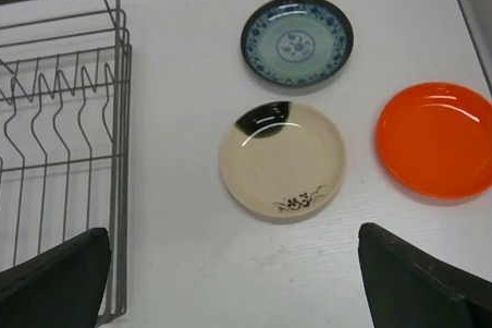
Should you shift left or right to be lined up with the cream plate seen at [283, 159]?
Options: right | left
-> right
Am I, at my fingertips, closer than 0.18 m to the orange plate seen at [443, 137]?
Options: Yes | No
-> No
How far is the cream plate seen at [283, 159] beyond where the jaws currently end, along the gripper axis?
Options: 0.100 m | 0.279 m | 0.167 m
-> 0.279 m
